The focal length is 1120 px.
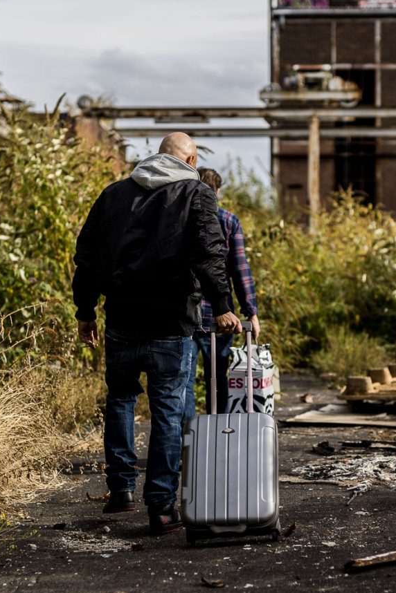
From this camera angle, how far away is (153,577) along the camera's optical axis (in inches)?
181

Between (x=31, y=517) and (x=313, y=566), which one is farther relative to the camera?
(x=31, y=517)

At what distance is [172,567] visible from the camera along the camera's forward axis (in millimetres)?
4772

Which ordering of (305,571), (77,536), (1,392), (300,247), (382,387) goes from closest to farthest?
(305,571) → (77,536) → (1,392) → (382,387) → (300,247)

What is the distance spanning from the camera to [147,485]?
555 cm

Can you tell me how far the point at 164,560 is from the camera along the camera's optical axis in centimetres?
490

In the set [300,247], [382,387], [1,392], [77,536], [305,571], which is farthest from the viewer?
[300,247]

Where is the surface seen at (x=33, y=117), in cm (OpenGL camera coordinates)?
(-157, 171, -1077)

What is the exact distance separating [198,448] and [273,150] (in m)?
32.4

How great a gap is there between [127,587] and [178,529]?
1140 millimetres

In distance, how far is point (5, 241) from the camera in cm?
956

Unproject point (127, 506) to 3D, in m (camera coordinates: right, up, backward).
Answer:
(-0.37, -1.12, -5.98)

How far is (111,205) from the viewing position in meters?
5.77

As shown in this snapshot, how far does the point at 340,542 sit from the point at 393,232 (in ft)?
39.5

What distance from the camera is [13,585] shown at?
178 inches

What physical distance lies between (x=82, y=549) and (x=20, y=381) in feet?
10.2

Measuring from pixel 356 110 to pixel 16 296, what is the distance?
1674cm

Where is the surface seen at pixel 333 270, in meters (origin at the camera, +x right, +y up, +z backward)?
(2.03, 0.39, -16.62)

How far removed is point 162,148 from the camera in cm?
604

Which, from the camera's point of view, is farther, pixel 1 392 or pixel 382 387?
pixel 382 387

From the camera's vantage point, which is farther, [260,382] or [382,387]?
[382,387]

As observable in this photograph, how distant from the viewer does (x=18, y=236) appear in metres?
9.79

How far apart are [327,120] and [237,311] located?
57.9 ft
